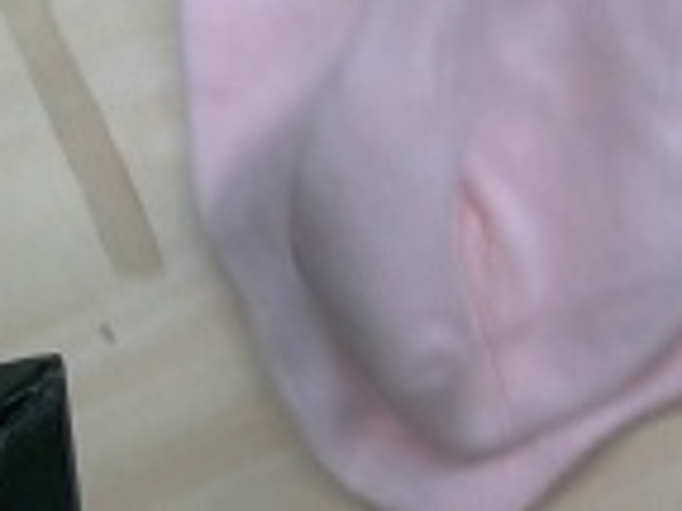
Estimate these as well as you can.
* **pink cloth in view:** yes
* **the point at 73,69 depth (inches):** 8.3
